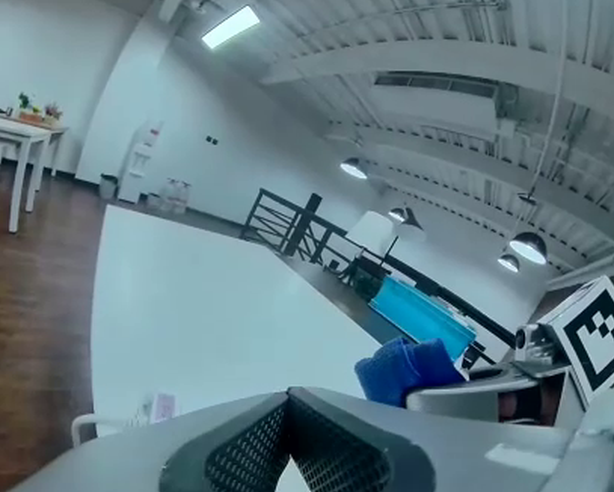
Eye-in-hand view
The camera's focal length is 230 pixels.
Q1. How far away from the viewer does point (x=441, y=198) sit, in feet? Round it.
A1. 15 ft

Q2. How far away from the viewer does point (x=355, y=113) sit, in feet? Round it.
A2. 12 ft

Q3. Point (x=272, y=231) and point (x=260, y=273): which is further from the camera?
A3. Point (x=272, y=231)

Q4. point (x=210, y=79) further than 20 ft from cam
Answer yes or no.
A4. No

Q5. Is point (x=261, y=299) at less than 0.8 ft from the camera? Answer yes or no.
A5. No

